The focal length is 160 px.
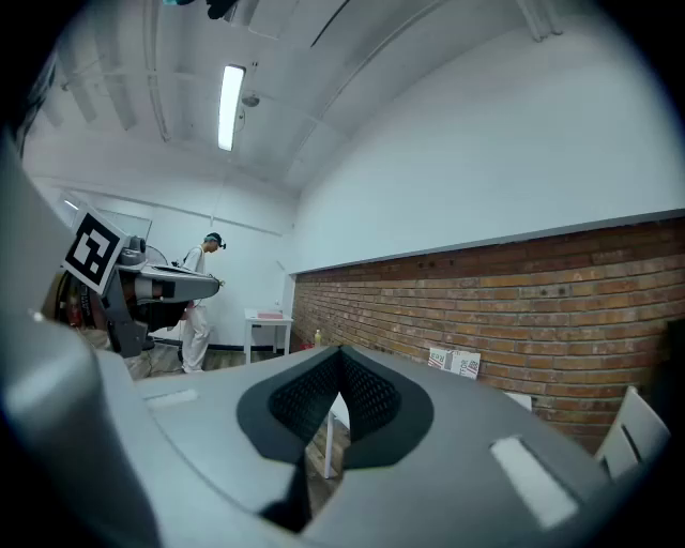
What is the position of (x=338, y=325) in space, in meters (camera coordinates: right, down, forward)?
(-0.042, 0.584, 1.546)

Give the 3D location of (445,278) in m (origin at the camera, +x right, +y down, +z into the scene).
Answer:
(0.570, 0.066, 0.809)

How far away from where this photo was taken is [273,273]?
2734mm

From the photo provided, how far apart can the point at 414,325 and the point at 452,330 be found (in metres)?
0.23

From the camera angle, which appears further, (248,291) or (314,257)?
(248,291)

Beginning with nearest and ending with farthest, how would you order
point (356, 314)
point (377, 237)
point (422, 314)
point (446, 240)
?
point (446, 240) → point (422, 314) → point (377, 237) → point (356, 314)

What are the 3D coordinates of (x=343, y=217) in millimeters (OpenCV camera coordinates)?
(1, -480, 1538)

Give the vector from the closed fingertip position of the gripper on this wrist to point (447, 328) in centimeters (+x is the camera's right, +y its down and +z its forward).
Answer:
(56.5, 27.2, 63.7)

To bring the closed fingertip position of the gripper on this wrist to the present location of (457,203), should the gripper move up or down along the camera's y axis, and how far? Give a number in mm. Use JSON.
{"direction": "up", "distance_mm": 362}

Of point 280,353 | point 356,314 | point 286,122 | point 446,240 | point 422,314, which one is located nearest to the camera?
point 446,240

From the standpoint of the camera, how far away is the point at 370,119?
4.677 feet

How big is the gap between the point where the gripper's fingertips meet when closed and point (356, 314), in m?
1.31

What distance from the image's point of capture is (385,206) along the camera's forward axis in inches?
42.63

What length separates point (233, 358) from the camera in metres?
1.95

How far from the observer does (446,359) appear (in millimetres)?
660

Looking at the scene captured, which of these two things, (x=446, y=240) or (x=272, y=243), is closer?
(x=446, y=240)

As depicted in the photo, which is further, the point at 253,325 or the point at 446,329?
the point at 253,325

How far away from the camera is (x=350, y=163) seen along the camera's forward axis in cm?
161.2

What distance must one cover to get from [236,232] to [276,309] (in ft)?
4.93

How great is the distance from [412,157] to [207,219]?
3.03 metres

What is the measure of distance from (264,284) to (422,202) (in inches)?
103.49

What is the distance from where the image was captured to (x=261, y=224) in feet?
8.83

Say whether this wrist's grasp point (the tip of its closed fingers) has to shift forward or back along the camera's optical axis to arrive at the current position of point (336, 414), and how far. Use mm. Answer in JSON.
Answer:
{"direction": "forward", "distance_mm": 332}

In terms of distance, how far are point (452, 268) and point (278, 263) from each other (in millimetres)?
2673

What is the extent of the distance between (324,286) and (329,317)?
383mm

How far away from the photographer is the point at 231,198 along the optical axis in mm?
2404

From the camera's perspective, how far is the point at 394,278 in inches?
43.73
